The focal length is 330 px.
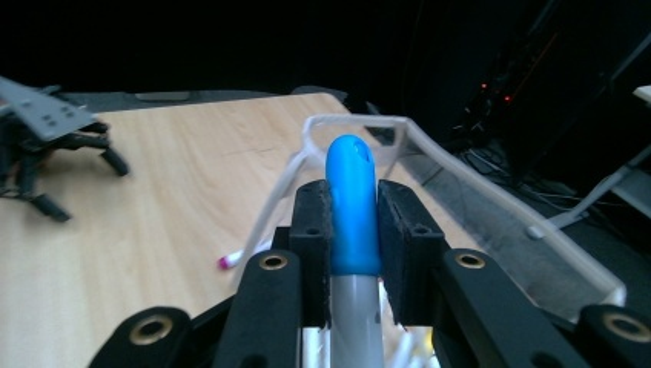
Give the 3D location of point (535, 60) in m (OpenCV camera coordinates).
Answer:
(1.166, -0.687, 1.836)

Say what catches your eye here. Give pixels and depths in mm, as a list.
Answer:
- blue-capped marker (350, 207): 100 mm

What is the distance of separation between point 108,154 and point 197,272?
206 millimetres

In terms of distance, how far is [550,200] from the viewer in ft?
6.13

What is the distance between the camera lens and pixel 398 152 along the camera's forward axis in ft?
1.24

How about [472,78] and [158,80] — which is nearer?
[158,80]

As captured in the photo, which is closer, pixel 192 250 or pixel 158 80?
pixel 192 250

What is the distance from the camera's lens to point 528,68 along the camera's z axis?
1.87 metres

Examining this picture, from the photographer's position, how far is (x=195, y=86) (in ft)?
4.08

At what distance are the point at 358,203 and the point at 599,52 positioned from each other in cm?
198.3

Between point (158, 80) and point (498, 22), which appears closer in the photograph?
point (158, 80)

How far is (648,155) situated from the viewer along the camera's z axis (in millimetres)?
1486

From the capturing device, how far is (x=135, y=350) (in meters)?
0.05

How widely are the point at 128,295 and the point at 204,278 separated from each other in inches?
3.12

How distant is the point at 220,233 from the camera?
1.441 feet

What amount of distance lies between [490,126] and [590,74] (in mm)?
548

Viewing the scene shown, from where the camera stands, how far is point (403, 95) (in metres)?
1.76

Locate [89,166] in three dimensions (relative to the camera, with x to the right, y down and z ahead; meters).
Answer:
(-0.331, -0.025, 0.467)
